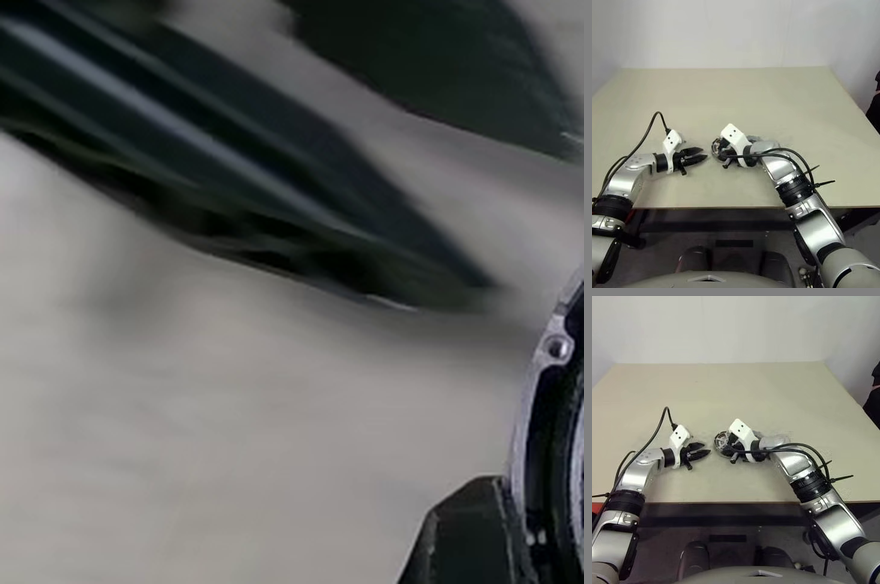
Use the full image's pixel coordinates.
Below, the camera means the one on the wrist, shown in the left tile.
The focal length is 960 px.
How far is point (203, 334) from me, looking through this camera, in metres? 0.156
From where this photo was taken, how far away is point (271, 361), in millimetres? 151
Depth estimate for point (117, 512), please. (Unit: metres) 0.143
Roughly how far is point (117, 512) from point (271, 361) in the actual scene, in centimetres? 3.2
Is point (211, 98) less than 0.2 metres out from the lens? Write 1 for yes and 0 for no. 1
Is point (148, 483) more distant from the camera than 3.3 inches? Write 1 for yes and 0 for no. 1
